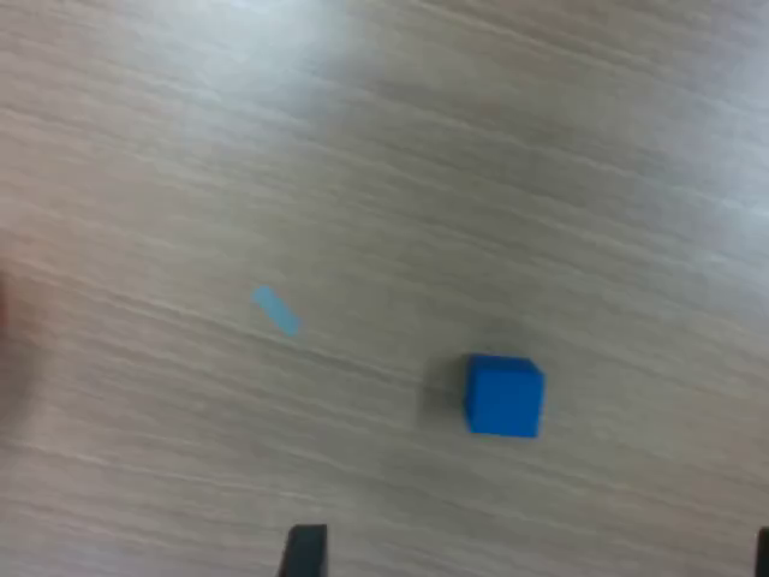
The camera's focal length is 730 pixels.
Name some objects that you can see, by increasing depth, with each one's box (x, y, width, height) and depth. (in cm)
- blue cube: [465, 355, 79, 83], 27.7 cm
- light blue tape strip: [252, 286, 48, 49], 29.8 cm

